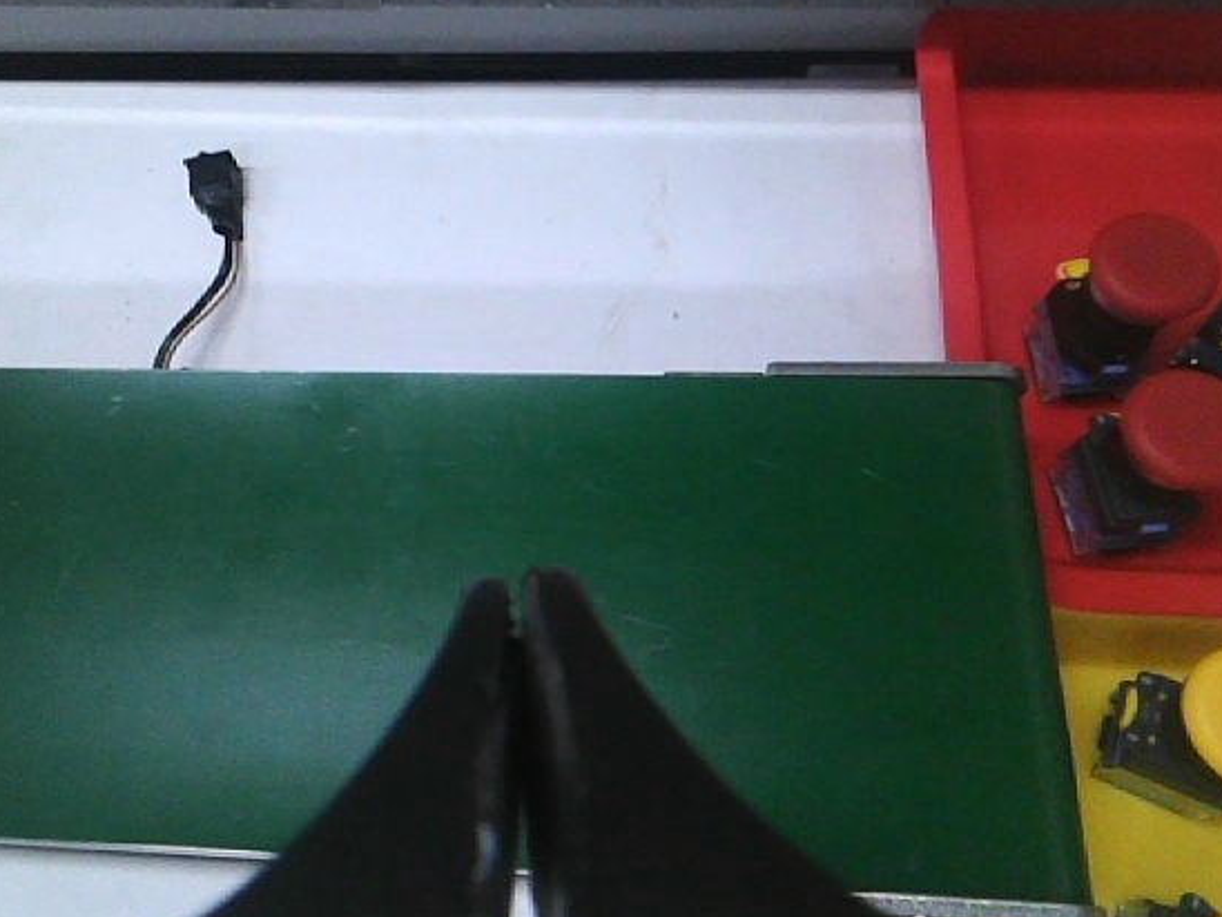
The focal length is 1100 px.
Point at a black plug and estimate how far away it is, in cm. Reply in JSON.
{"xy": [217, 181], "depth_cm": 47.2}
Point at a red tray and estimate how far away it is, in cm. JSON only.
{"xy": [1069, 121], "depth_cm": 45.7}
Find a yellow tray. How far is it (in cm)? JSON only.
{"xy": [1149, 851], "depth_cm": 34.1}
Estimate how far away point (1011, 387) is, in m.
0.34
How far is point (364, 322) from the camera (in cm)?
45.3
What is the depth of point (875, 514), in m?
0.33
